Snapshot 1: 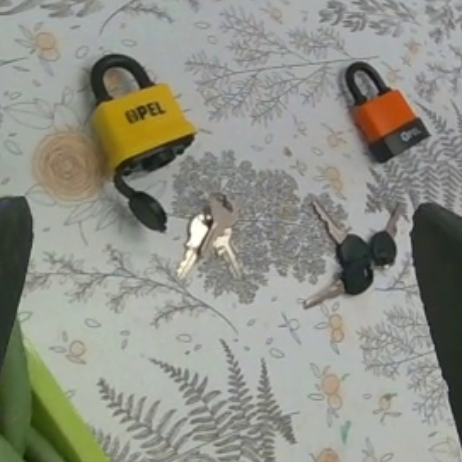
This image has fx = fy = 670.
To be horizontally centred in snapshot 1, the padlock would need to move left.
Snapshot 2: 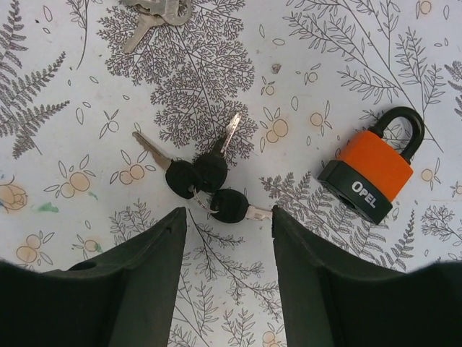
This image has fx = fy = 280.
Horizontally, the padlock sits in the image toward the right.
